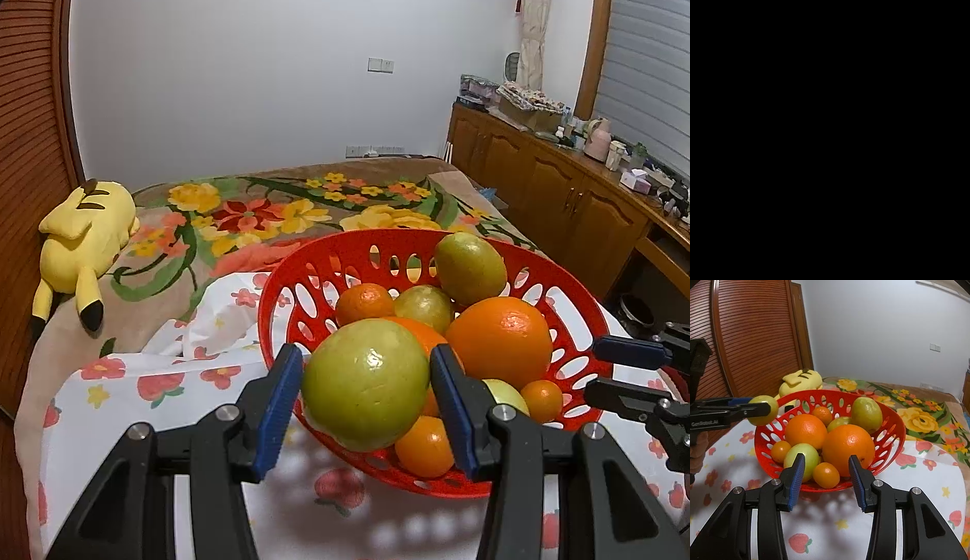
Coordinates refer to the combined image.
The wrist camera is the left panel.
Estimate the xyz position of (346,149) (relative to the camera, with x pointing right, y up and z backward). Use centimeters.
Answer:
(0.6, 86.4, -198.4)

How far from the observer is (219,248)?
0.842 m

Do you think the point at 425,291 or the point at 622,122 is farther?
the point at 622,122

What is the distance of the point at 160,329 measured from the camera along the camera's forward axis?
0.548 m

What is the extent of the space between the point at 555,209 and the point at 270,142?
5.511ft

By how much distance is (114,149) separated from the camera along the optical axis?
1.449m

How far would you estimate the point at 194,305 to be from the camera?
26.22 inches

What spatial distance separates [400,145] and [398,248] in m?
2.016

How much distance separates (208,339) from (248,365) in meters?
0.280

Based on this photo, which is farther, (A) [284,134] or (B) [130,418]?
(A) [284,134]

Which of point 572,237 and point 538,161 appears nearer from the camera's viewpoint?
point 572,237

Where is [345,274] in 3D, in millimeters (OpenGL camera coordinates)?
(0, 5, -271)

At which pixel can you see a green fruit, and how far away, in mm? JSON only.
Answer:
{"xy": [364, 383], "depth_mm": 101}

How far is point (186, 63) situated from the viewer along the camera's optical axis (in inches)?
50.86

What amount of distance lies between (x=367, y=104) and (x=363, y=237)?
73.79 inches

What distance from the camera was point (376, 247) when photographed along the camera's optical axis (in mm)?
302

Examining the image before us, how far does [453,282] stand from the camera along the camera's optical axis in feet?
0.809

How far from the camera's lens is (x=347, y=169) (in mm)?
1258
